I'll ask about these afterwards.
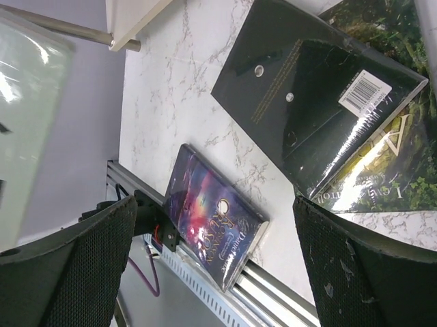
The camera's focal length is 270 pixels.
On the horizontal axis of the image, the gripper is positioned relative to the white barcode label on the left.
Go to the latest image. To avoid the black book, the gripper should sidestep left.
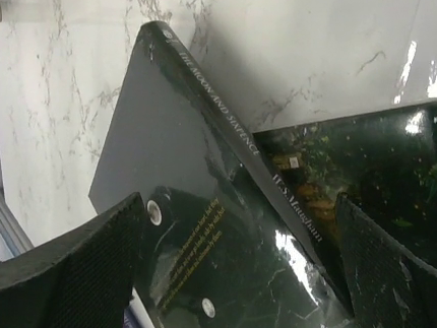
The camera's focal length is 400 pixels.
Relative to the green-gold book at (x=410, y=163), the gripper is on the left.
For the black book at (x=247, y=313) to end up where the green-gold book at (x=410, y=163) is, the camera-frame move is 52 millimeters right, 68 millimeters up and 45 millimeters back.
